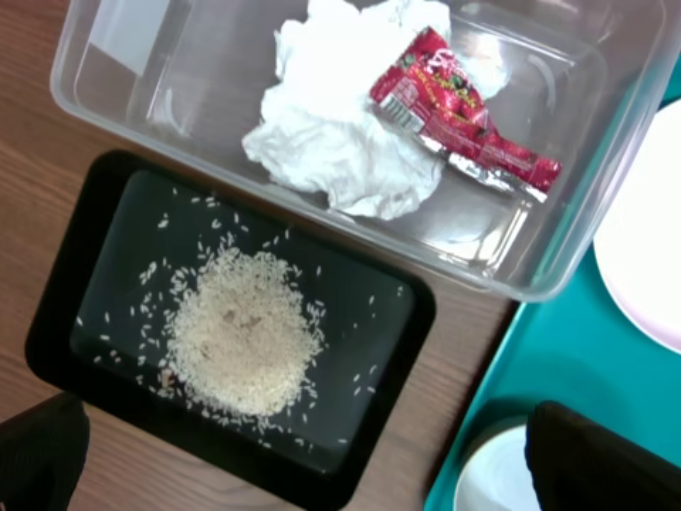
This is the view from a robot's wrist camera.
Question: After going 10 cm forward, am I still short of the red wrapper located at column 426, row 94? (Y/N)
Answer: Y

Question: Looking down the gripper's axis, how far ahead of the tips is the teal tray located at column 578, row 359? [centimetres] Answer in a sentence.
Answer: Measured along the approach axis, the fingertips are short of the teal tray located at column 578, row 359 by 19.9 cm.

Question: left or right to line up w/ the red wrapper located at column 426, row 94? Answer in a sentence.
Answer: To center on the red wrapper located at column 426, row 94, the arm must translate right.

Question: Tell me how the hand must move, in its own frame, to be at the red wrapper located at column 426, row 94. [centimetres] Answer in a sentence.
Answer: In the end effector's own frame, reaching the red wrapper located at column 426, row 94 takes a move of 8.0 cm right, 3.4 cm up and 25.9 cm forward.

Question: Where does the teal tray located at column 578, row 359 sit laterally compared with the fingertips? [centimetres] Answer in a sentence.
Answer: Compared with the fingertips, the teal tray located at column 578, row 359 sits off to the side by 19.8 cm right.

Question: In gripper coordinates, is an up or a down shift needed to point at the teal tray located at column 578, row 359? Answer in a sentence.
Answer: In the gripper frame, pointing straight at the teal tray located at column 578, row 359 requires the gripper to move down.

